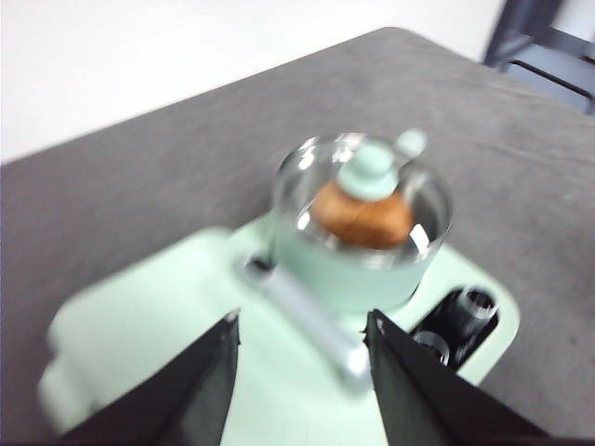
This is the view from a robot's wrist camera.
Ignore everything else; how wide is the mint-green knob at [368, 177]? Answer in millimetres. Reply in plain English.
The mint-green knob at [368, 177] is approximately 47 millimetres in width.
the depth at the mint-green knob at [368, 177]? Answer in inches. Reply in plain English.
The camera is separated from the mint-green knob at [368, 177] by 13.4 inches.
